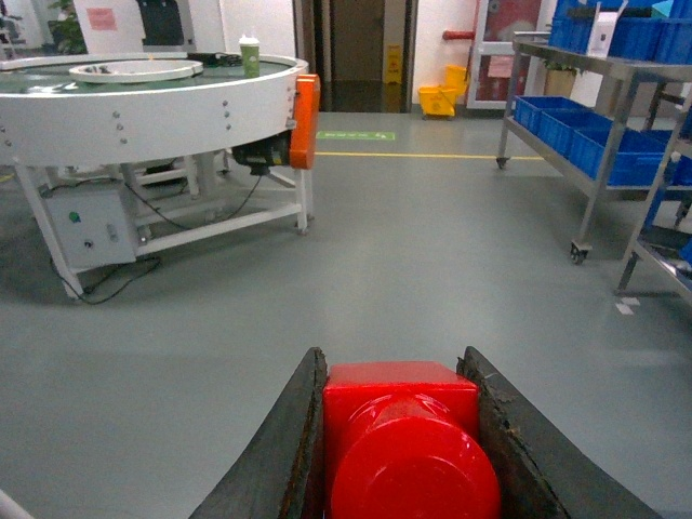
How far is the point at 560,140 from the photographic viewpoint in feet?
7.938

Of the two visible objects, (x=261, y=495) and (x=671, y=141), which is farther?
(x=671, y=141)

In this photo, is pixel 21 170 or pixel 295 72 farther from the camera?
pixel 295 72

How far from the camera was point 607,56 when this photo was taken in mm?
2182

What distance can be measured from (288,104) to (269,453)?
2092 millimetres

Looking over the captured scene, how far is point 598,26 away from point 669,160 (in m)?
0.967

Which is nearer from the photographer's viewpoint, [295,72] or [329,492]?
[329,492]

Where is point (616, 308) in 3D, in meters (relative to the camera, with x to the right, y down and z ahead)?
(1.138, 0.163, 1.852)

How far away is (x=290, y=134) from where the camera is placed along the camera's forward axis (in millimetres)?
2071

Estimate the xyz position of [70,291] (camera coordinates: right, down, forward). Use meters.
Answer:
(-1.201, 0.088, 1.859)

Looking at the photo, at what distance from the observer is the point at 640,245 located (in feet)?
5.810

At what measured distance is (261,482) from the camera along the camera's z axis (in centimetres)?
6.2

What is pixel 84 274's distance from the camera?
210.7cm

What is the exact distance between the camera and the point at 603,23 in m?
2.137

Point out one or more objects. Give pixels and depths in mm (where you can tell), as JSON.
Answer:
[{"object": "red block", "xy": [406, 438], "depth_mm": 68}, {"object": "round white conveyor table", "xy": [152, 103]}, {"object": "grey floor", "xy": [411, 249]}, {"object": "shelf", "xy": [621, 132], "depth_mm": 1835}, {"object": "green cup", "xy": [250, 55], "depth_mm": 1903}]

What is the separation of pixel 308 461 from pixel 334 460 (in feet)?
0.038

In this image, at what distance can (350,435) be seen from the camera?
78mm

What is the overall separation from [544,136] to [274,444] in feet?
9.707
